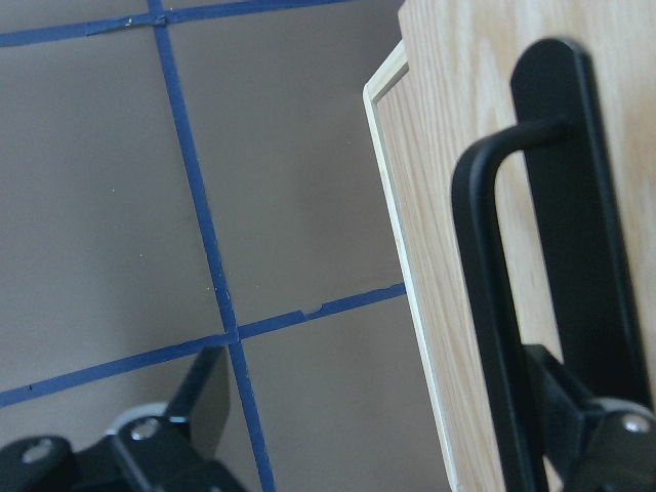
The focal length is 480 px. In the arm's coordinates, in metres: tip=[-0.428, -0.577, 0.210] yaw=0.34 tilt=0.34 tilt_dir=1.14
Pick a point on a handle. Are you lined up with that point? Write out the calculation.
Handle: pixel (492, 308)
Spot straight below the gripper: (292, 306)
Gap right in the picture: about 0.024 m
Gap up in the picture: about 0.020 m
Picture right, in the arm's axes = (cos(yaw), sin(yaw)) = (cos(0.34), sin(0.34)) = (0.943, 0.333)
Picture up, in the arm's axes = (-sin(yaw), cos(yaw)) = (-0.333, 0.943)
Move = gap right * picture right + gap up * picture up = 0.024 * (0.943, 0.333) + 0.020 * (-0.333, 0.943) = (0.016, 0.027) m
New position = tip + move = (-0.428, -0.577) + (0.016, 0.027) = (-0.412, -0.550) m
Length of the move = sqrt(0.016^2 + 0.027^2) = 0.031 m
Lined up (within 0.02 m)? 0.031 >= 0.02, so no
